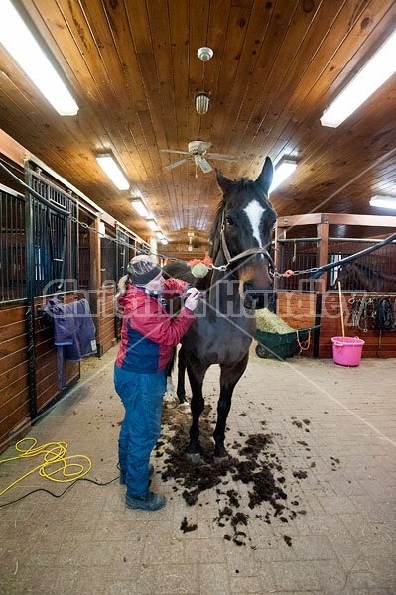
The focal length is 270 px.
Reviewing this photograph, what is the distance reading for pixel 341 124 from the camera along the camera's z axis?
10.5ft

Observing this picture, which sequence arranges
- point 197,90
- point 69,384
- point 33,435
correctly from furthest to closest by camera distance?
point 69,384 → point 197,90 → point 33,435

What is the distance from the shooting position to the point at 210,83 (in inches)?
102

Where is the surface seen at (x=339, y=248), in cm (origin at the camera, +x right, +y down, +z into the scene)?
(426, -147, 820)

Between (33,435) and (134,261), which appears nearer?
(134,261)

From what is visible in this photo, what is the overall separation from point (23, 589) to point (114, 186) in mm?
5659

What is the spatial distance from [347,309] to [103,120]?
4560mm

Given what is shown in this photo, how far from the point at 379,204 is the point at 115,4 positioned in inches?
254

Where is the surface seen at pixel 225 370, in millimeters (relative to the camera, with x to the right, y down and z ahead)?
(204, 535, 2006)

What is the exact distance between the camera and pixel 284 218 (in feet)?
16.4

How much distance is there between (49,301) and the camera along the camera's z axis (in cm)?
256

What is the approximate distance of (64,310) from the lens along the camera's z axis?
103 inches

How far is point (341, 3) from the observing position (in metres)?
1.81

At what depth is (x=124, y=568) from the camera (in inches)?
47.7

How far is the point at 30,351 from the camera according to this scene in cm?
233

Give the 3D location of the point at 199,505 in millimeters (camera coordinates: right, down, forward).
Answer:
(11, 1203, 1583)

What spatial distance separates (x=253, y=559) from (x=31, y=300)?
231cm

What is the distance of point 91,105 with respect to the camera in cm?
291

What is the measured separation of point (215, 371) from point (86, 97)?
364cm

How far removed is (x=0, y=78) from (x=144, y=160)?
2.01 meters

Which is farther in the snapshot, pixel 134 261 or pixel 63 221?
pixel 63 221

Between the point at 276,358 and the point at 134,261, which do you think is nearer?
the point at 134,261

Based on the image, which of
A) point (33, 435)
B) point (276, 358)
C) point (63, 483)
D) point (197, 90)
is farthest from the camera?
point (276, 358)
